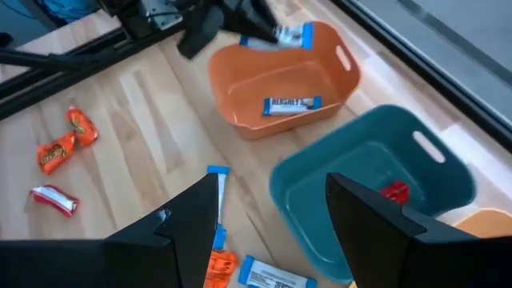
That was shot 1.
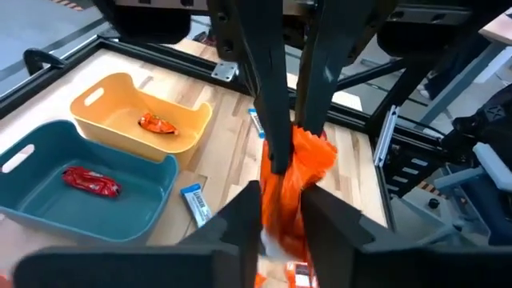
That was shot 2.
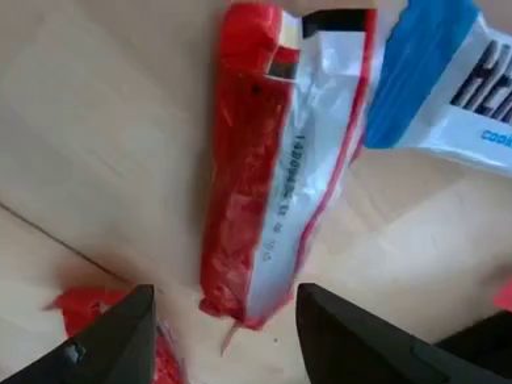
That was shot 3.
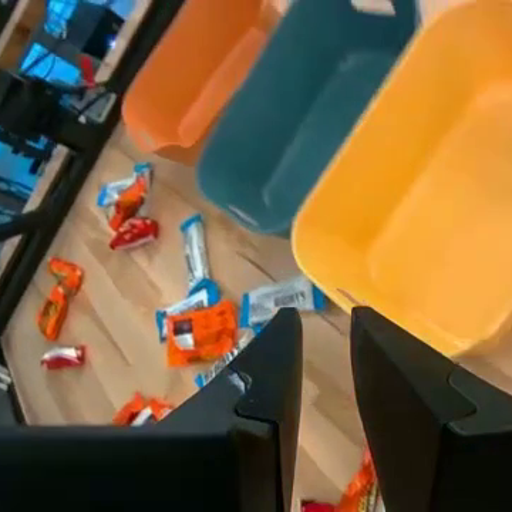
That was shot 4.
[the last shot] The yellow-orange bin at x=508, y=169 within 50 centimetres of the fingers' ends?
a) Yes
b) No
a
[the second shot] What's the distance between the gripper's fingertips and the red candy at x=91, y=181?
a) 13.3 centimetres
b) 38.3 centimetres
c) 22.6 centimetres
b
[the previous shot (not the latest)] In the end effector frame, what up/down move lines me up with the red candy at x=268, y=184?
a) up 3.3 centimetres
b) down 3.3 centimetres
a
